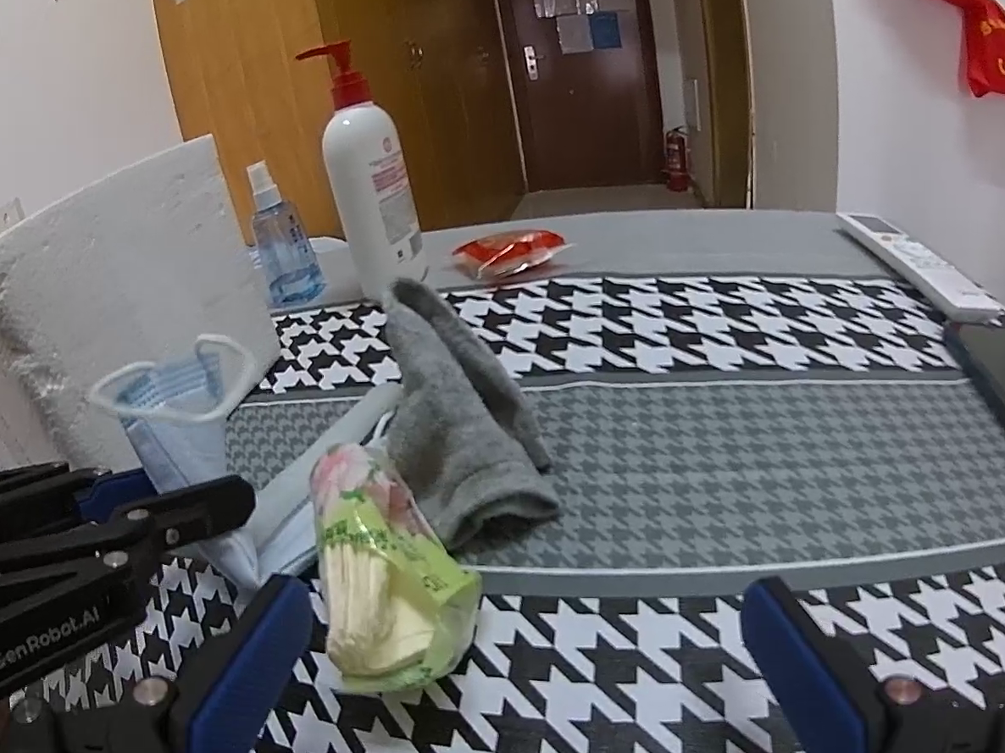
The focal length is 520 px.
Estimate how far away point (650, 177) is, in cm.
340.2
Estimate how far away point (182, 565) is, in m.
0.19
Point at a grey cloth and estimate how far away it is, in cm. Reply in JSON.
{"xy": [464, 440], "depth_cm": 16.7}
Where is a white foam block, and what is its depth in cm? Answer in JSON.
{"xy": [135, 268], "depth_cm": 19.8}
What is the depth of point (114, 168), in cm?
97.5
